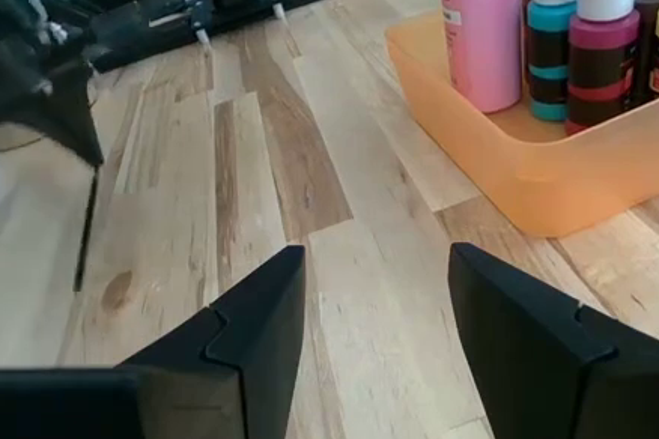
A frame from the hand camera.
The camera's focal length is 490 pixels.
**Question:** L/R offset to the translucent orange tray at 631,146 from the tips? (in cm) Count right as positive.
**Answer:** +12.1

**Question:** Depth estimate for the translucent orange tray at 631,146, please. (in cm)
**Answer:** 21.8

